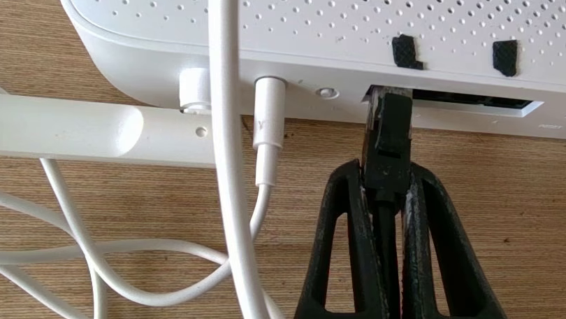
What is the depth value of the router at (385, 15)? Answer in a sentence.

Along the camera's viewing axis, the router at (385, 15) is 132 mm out.

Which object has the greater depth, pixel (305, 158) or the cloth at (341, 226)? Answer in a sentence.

I can't tell, because I don't see any cloth.

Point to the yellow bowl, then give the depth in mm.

There isn't a yellow bowl in this view.

